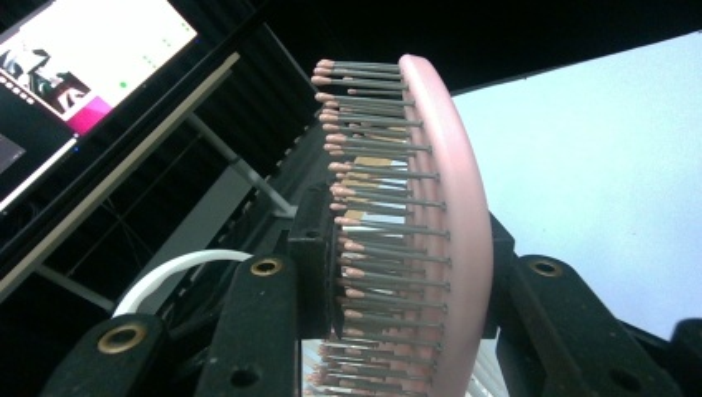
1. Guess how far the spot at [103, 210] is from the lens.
The spot at [103, 210] sits about 1.387 m away.
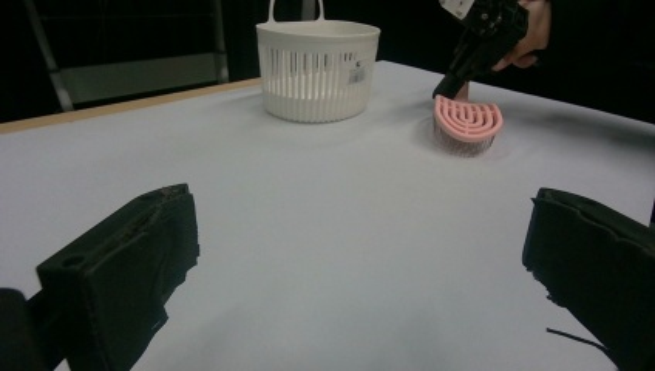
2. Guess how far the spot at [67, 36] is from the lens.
The spot at [67, 36] sits about 1.414 m away.
